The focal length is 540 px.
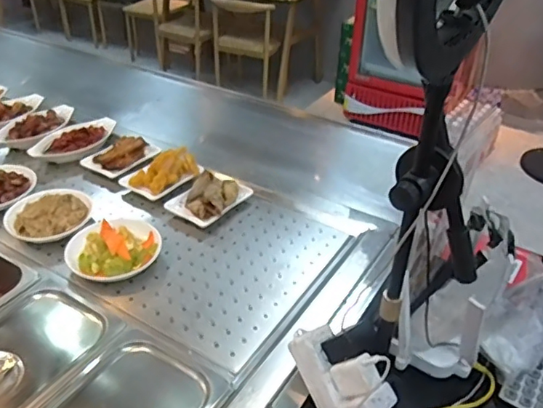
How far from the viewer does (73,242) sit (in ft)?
2.790

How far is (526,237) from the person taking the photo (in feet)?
8.593

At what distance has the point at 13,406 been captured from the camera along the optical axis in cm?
64.9

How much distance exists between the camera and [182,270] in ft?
2.753

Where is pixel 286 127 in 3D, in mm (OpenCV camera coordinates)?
(38, -191, 1340)

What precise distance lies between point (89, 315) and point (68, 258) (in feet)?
0.384

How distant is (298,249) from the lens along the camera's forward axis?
893mm

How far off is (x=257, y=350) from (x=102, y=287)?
25.7 cm

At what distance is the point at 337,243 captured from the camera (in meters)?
0.912

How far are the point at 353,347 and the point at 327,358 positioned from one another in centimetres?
3.5

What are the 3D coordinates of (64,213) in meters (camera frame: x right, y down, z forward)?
(-0.351, 0.016, 0.899)

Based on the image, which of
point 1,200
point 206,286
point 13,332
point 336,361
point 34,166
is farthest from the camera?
point 34,166

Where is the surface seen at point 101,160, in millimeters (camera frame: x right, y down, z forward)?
(-340, -87, 1060)

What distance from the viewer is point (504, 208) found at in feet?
8.959

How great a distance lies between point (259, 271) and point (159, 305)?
0.166 meters

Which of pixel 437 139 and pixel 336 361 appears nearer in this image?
pixel 437 139

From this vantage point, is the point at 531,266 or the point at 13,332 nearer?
the point at 13,332

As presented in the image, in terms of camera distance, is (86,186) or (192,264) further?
(86,186)

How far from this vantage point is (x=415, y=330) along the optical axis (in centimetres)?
78.5

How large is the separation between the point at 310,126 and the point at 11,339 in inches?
32.77

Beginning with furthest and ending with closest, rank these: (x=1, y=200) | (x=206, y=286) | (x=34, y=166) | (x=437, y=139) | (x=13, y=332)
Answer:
(x=34, y=166) → (x=1, y=200) → (x=206, y=286) → (x=13, y=332) → (x=437, y=139)

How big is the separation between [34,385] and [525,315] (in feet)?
2.220

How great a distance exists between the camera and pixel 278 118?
1.378m
